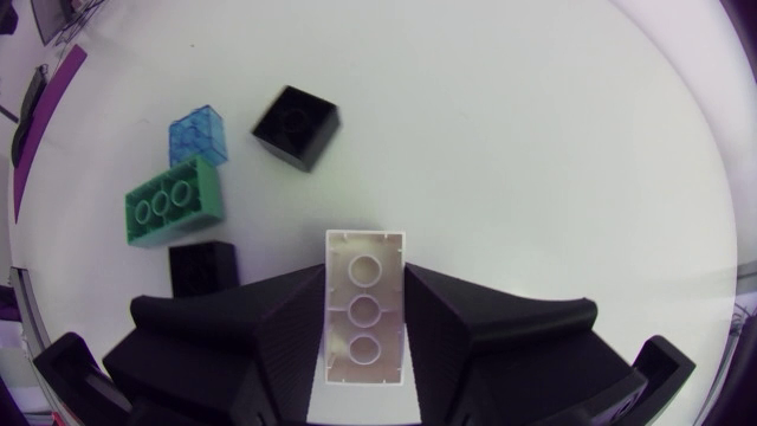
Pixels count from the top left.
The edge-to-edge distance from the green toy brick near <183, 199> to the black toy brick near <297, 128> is 2.9 cm.
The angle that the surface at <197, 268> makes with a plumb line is 89°.
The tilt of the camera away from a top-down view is 12°.
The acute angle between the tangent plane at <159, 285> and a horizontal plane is 0°.
